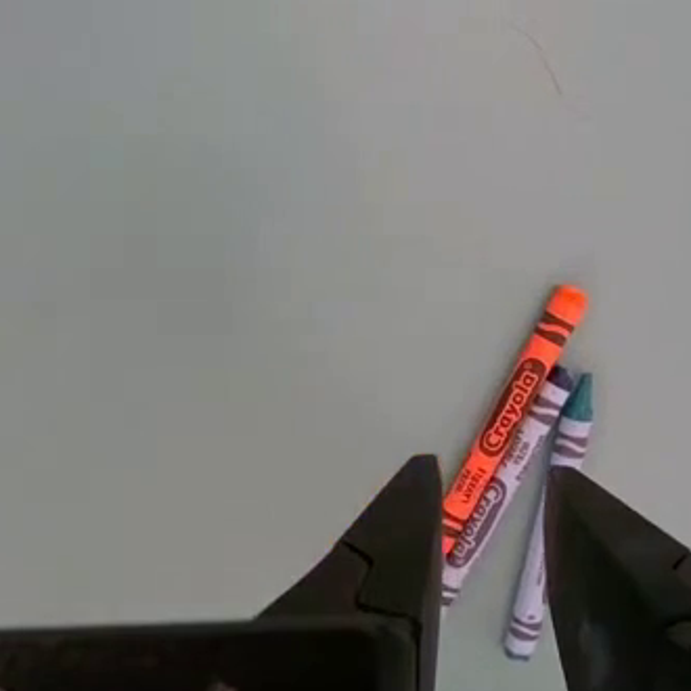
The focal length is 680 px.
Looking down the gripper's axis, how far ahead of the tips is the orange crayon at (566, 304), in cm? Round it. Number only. 8
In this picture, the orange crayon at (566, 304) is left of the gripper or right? right
